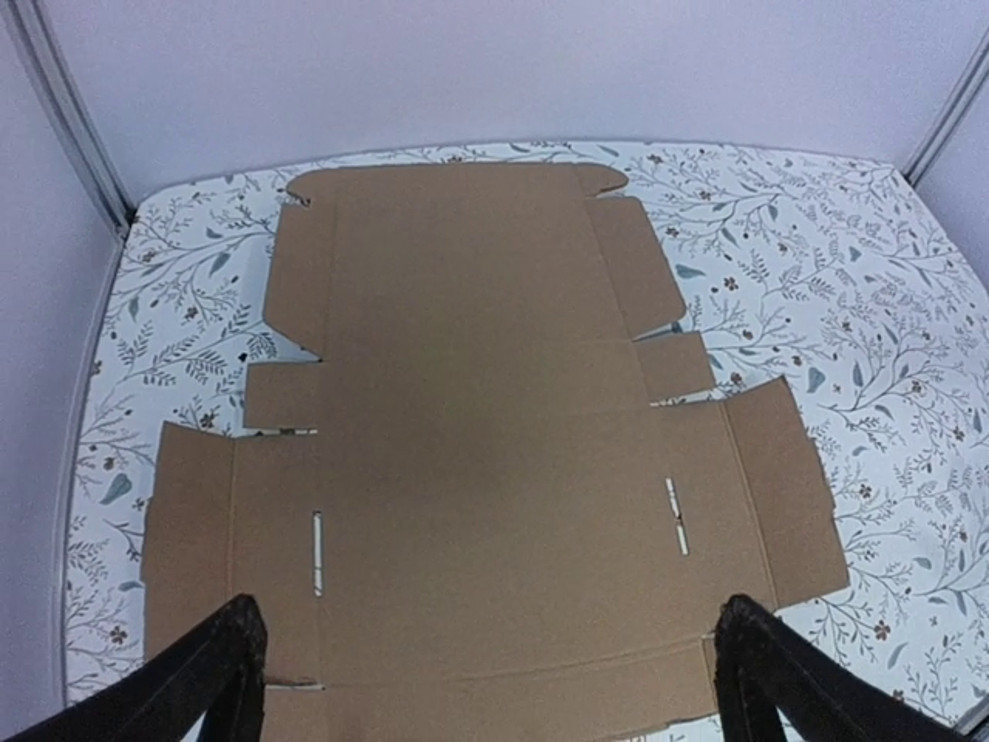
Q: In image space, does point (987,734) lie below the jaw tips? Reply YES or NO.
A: YES
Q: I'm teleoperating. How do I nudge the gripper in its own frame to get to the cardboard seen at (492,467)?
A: right: 0.1 cm; down: 13.6 cm; forward: 24.4 cm
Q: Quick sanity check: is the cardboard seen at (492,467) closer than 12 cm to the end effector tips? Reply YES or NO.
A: NO
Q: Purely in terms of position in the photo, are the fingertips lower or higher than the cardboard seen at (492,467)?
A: lower
